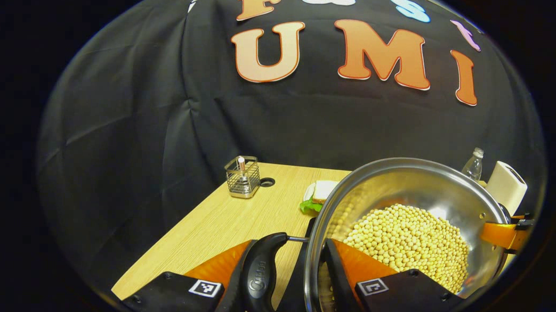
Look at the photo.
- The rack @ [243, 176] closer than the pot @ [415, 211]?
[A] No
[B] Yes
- A
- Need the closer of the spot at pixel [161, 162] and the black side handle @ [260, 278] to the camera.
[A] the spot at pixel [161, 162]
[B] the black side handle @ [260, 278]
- B
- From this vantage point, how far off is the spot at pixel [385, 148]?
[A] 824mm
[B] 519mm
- B
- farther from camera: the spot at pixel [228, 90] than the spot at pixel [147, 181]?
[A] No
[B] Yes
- B
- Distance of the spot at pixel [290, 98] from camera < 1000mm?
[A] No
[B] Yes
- B
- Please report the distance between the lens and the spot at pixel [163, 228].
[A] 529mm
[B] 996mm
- A
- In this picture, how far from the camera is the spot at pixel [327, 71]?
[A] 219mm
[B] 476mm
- B
